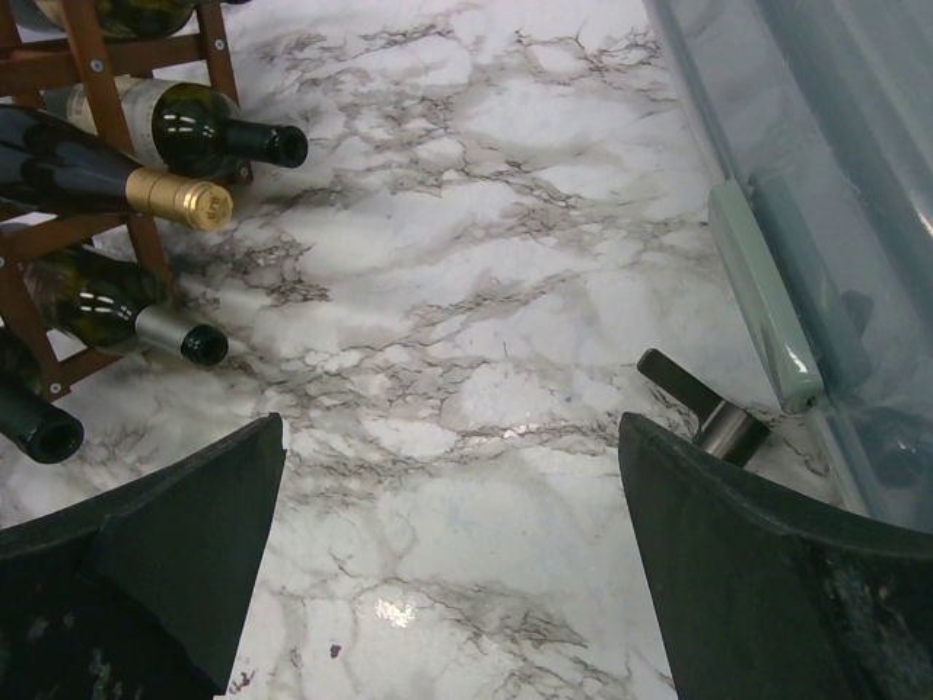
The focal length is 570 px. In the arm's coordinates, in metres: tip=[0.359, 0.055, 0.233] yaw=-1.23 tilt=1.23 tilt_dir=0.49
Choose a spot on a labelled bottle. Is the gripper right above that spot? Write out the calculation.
Labelled bottle: at (102, 299)
Where the gripper would land: (604, 496)
Error right in the picture ≈ -0.336 m
Error up in the picture ≈ 0.147 m
Picture right, in the arm's axes = (cos(yaw), sin(yaw)) = (cos(-1.23), sin(-1.23)) = (0.334, -0.942)
Picture up, in the arm's axes = (-sin(yaw), cos(yaw)) = (0.942, 0.334)
Move = error right × picture right + error up × picture up = -0.336 × (0.334, -0.942) + 0.147 × (0.942, 0.334) = (0.026, 0.366) m
New position = tip + move = (0.359, 0.055) + (0.026, 0.366) = (0.385, 0.421) m
Length of the move = √(0.026² + 0.366²) = 0.367 m
Lined up (within 0.02 m)? 0.367 ≥ 0.02, so no
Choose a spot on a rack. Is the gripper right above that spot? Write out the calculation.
Rack: at (34, 66)
Where the gripper would land: (604, 496)
Error right in the picture ≈ -0.323 m
Error up in the picture ≈ 0.280 m
Picture right, in the arm's axes = (cos(yaw), sin(yaw)) = (cos(-1.23), sin(-1.23)) = (0.334, -0.942)
Picture up, in the arm's axes = (-sin(yaw), cos(yaw)) = (0.942, 0.334)
Move = error right × picture right + error up × picture up = -0.323 × (0.334, -0.942) + 0.280 × (0.942, 0.334) = (0.156, 0.398) m
New position = tip + move = (0.359, 0.055) + (0.156, 0.398) = (0.515, 0.453) m
Length of the move = √(0.156² + 0.398²) = 0.427 m
Lined up (within 0.02 m)? 0.427 ≥ 0.02, so no
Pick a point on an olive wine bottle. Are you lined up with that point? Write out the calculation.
Olive wine bottle: at (40, 429)
Where the gripper would land: (604, 496)
Error right in the picture ≈ -0.277 m
Error up in the picture ≈ 0.035 m
Picture right, in the arm's axes = (cos(yaw), sin(yaw)) = (cos(-1.23), sin(-1.23)) = (0.334, -0.942)
Picture up, in the arm's axes = (-sin(yaw), cos(yaw)) = (0.942, 0.334)
Move = error right × picture right + error up × picture up = -0.277 × (0.334, -0.942) + 0.035 × (0.942, 0.334) = (-0.060, 0.273) m
New position = tip + move = (0.359, 0.055) + (-0.060, 0.273) = (0.299, 0.328) m
Length of the move = √((-0.060)² + 0.273²) = 0.280 m
Lined up (within 0.02 m)? 0.280 ≥ 0.02, so no
